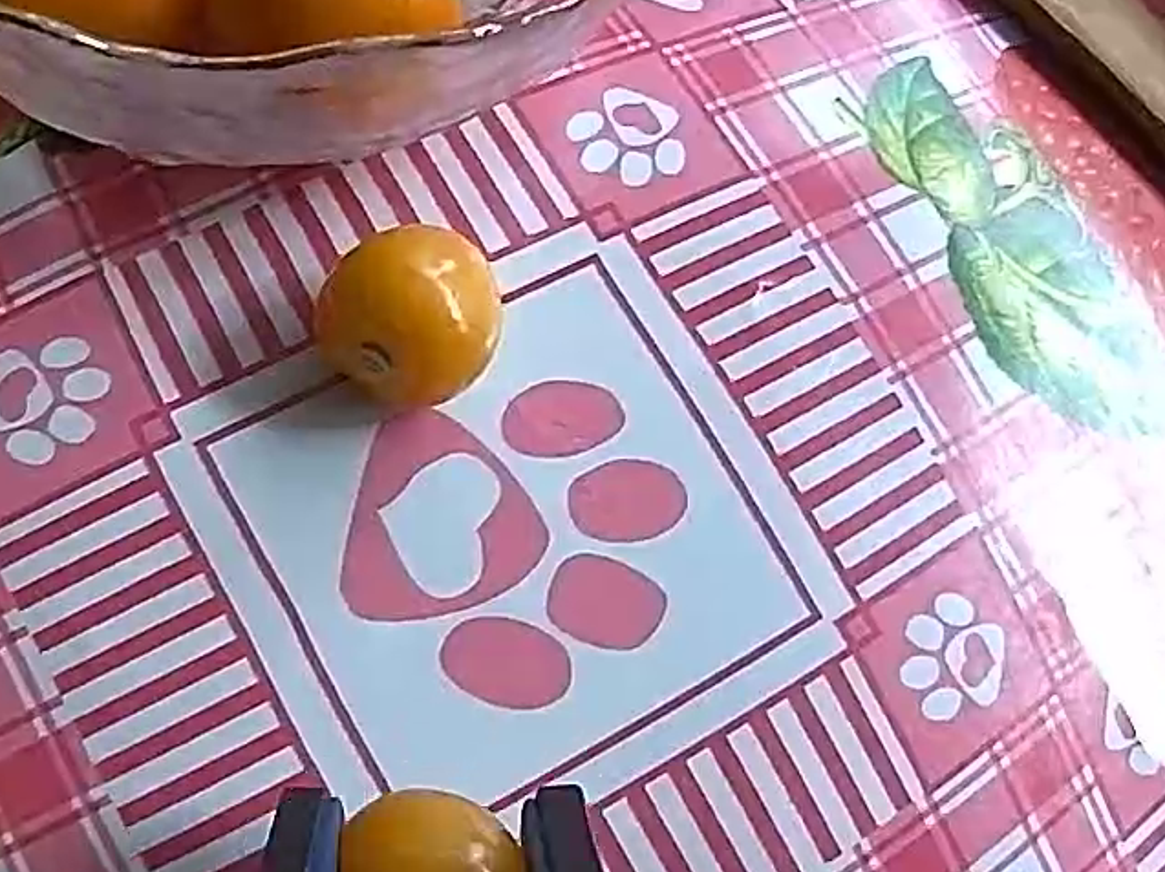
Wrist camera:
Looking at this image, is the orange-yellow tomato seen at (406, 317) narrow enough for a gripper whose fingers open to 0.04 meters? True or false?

True

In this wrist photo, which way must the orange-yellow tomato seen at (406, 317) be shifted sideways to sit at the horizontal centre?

Right

